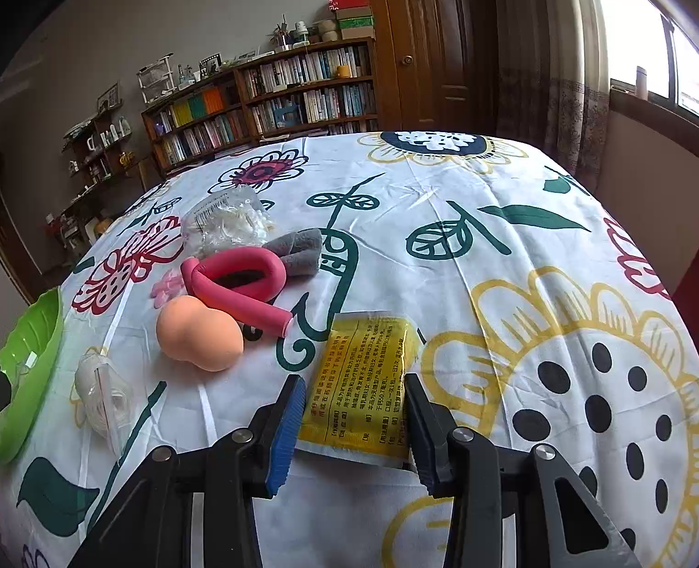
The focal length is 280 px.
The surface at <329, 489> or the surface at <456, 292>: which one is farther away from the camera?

surface at <456, 292>

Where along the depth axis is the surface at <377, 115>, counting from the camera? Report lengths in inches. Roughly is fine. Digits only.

59

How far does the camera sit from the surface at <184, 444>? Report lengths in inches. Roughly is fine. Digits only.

4

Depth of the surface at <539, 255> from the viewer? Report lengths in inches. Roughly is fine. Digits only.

7

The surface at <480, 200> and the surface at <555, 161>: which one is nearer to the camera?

surface at <480, 200>

